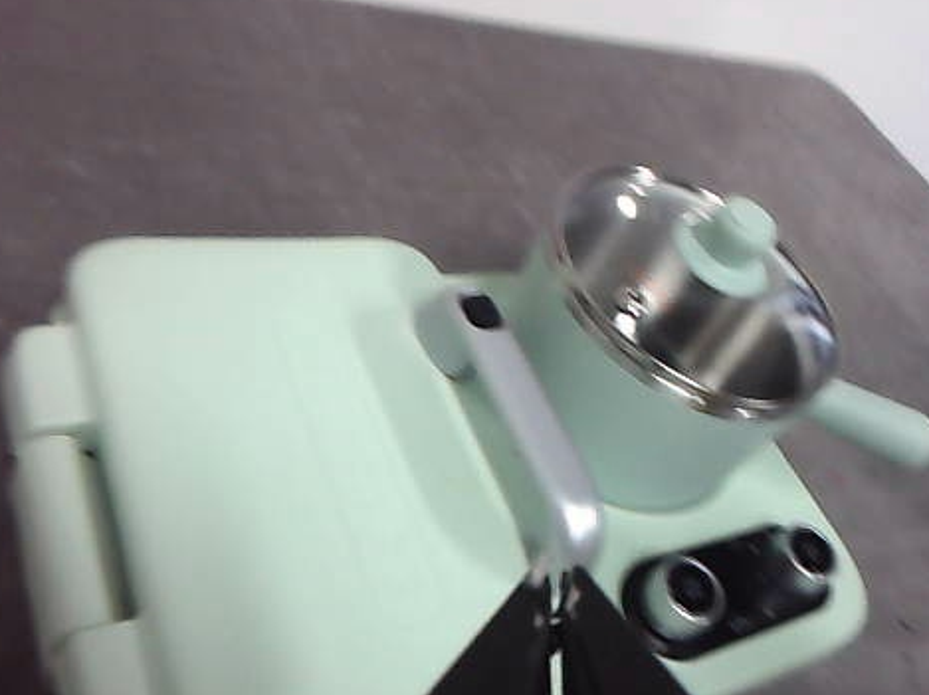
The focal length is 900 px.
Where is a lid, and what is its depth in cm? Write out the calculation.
Pixel: (674, 272)
Opposite edges: (562, 217), (834, 364)
Size in the image = sqrt((834 - 562)^2 + (364 - 217)^2) = 309 px
True size: about 15.0 cm
Distance from the camera = focal length * true size / size in the image = 900 * 15.0 / 309 = 43.7 cm
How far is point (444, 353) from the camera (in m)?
0.391
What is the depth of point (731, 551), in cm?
45.0
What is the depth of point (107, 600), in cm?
29.5
